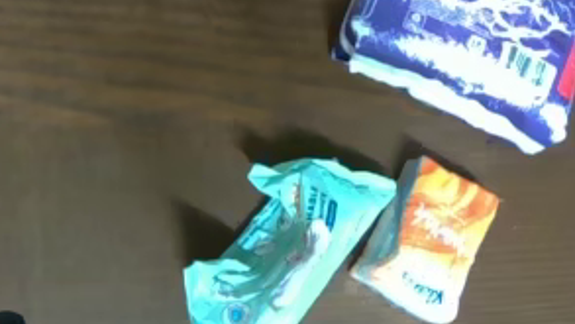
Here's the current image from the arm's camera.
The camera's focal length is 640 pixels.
From this vantage point, how far off is the spot at pixel (273, 234)?
A) 202 millimeters B) 513 millimeters C) 322 millimeters
C
Report the depth value at the spot at pixel (179, 189).
A) 1086 millimeters B) 343 millimeters C) 610 millimeters
B
Guess how far the spot at pixel (130, 252) is from the lens.
A) 156 millimeters B) 1507 millimeters C) 332 millimeters D) 708 millimeters
C
